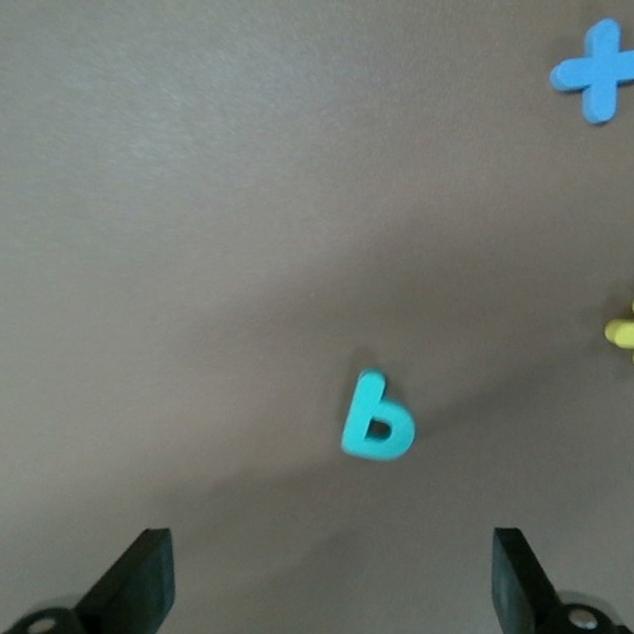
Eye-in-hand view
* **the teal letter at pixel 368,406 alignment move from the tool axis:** 10 mm right, 33 mm up
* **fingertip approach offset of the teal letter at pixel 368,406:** 36 mm
